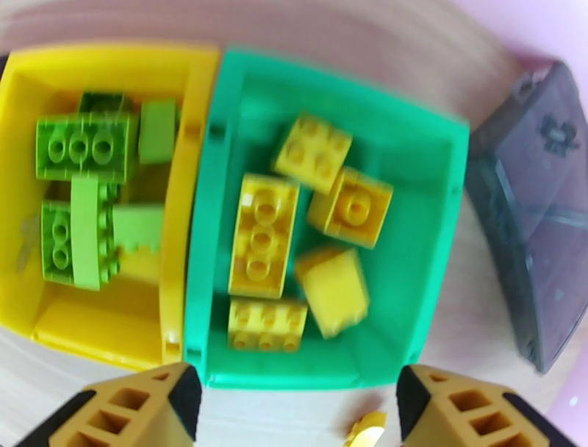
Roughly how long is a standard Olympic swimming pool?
An Olympic swimming pool is 50 metres long.

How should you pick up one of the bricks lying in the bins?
Grip opposite sides gently, then lift straight up.

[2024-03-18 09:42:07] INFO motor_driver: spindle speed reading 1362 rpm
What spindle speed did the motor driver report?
1362 rpm

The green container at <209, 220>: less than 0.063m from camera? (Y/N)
N

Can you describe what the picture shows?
Looking down past your gripper fingers, you see toy building bricks sorted by colour into two open bins on a pale surface, with a dark plastic object beside them.

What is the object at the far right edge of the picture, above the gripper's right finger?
It is a dark grey, angular plastic object with a small emblem on it.

